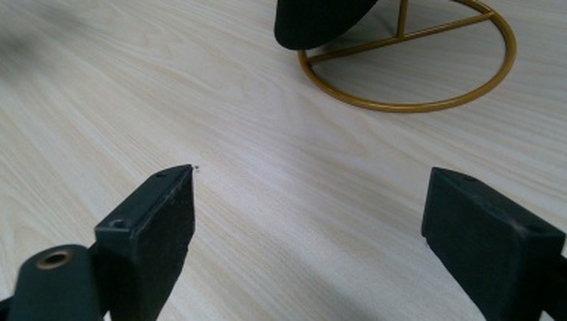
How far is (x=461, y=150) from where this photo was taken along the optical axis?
0.187 m

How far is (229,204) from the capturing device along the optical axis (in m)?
0.188

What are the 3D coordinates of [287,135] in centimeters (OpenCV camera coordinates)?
(0.2, -1.7, 21.3)

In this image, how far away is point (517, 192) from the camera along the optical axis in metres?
0.167

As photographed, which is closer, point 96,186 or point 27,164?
point 96,186

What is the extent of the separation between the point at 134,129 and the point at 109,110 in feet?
0.125

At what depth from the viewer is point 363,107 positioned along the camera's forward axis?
21.7cm

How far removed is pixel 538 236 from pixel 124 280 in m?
0.083

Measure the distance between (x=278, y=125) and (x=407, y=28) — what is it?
5.56 inches

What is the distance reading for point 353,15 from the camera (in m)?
0.141

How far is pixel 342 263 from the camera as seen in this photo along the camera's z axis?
0.159m

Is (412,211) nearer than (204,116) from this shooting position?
Yes

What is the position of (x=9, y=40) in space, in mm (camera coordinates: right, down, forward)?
(-313, -138, 356)

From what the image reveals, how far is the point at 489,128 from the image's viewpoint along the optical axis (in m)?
0.194

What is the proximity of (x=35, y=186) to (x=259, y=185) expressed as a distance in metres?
0.160

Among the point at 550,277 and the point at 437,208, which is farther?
the point at 437,208

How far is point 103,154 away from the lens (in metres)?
0.227

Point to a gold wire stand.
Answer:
(413, 101)
